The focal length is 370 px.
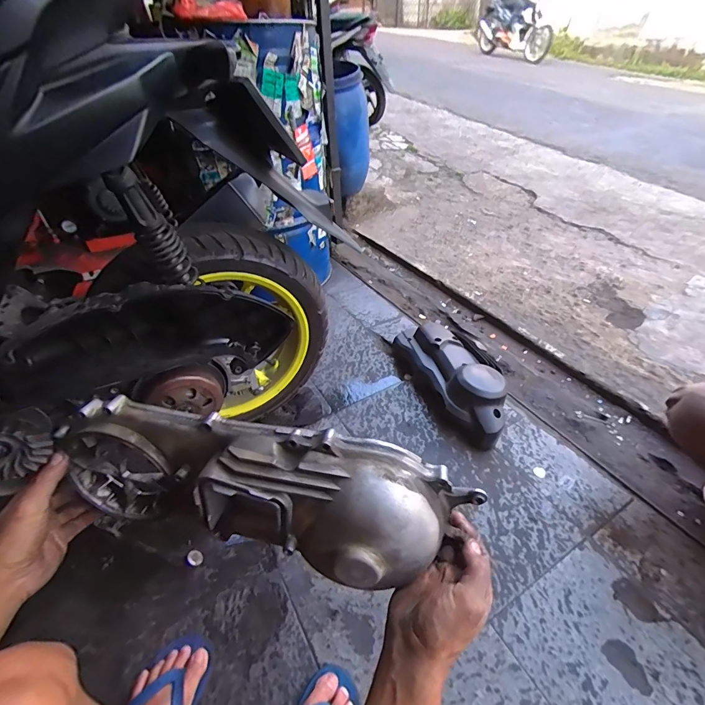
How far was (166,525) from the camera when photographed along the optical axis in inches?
30.78

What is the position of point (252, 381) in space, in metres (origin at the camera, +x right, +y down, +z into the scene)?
(-0.228, 0.066, 0.839)

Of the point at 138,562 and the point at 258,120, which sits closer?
the point at 258,120

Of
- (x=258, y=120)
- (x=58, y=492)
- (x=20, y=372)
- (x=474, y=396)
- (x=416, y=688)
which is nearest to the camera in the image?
(x=416, y=688)

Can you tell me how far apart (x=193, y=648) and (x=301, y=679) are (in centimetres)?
19.1

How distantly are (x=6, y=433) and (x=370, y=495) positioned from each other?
59.1cm

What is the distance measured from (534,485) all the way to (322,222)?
762 millimetres

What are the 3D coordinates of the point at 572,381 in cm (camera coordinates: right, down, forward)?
(72.8, 9.6, 121.3)

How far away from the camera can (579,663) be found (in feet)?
2.031

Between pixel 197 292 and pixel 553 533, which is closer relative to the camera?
pixel 197 292

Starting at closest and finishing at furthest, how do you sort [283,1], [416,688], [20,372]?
[416,688], [20,372], [283,1]

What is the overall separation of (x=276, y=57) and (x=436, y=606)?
4.317 feet

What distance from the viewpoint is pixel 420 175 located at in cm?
257.2

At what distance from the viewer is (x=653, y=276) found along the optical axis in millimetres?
1632

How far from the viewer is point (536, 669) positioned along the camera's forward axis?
615 millimetres

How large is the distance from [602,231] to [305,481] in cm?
223.8

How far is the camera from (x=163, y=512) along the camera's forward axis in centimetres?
42.8

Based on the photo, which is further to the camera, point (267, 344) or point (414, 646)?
point (267, 344)

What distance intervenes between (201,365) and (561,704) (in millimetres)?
789

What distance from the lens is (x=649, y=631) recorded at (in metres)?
0.648

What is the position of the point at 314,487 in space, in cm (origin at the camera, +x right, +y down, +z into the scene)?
(-3.5, 12.4, 33.7)

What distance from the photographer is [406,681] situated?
307mm

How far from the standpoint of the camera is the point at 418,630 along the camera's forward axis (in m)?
0.319
